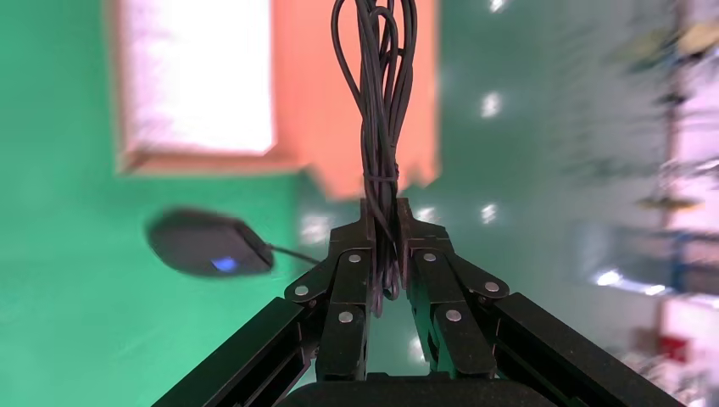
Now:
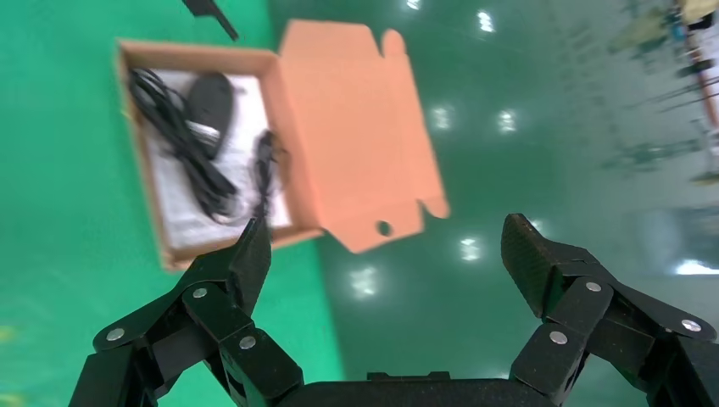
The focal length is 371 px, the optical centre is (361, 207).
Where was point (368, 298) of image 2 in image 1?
hidden
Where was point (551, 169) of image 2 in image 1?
[523, 163]
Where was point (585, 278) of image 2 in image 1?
on the gripper
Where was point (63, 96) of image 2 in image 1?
out of view
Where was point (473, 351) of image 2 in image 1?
hidden
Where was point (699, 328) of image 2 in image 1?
on the gripper
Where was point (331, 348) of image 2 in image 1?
hidden
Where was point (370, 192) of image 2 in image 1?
hidden
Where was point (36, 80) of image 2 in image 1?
out of view
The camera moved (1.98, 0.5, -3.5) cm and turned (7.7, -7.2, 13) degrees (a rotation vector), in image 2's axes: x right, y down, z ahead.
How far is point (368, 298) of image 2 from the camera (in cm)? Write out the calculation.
Match in image 1: hidden, so can't triangulate
Depth ≈ 55.0 cm
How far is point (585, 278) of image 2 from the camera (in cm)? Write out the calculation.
Match in image 1: it moves with the camera, so can't triangulate
Depth ≈ 10.2 cm
